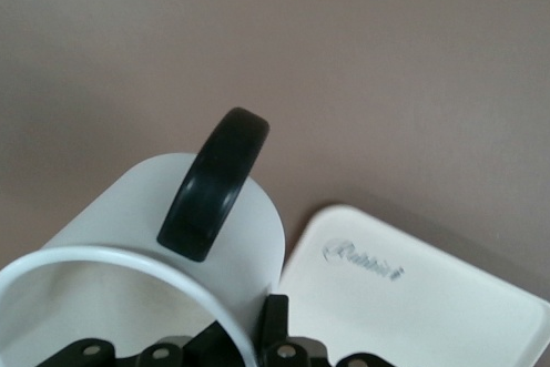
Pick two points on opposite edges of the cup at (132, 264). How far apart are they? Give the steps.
True size ≈ 8.0 cm
Edges: (35, 250), (275, 286)
Apparent size = √((275 - 35)² + (286 - 250)²) = 243 px
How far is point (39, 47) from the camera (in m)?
0.37
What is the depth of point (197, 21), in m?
0.38
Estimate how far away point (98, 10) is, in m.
0.37
